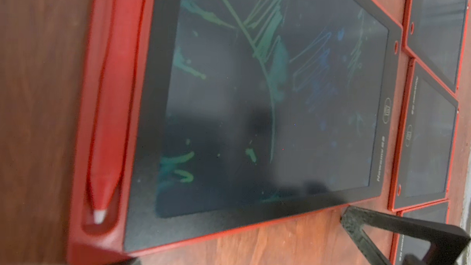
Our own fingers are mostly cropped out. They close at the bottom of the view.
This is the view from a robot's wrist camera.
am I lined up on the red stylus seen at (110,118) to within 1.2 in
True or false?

false

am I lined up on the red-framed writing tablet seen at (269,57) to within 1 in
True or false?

false

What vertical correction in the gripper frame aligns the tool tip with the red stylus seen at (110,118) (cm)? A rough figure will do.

It's 5 cm up.

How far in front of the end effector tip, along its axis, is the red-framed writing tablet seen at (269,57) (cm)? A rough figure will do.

About 6 cm along the axis.

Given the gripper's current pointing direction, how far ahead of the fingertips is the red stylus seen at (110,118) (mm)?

Approximately 8 mm.

